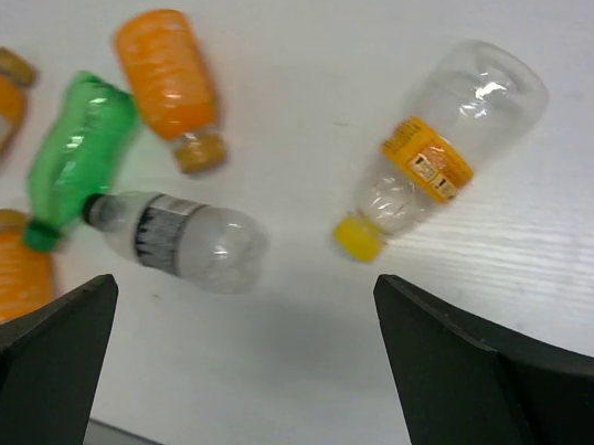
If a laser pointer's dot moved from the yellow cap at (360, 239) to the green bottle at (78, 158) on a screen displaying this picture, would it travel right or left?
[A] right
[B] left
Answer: [B]
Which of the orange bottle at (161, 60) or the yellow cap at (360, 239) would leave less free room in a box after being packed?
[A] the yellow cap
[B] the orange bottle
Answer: [B]
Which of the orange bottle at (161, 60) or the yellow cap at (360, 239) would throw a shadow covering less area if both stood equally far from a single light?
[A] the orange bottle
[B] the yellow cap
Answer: [B]
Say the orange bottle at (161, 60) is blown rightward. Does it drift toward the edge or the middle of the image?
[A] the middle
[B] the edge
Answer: [A]
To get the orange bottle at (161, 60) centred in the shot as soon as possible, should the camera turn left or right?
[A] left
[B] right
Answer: [A]
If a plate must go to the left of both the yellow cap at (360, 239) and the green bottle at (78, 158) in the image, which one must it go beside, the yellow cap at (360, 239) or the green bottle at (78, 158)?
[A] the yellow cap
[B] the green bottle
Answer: [B]
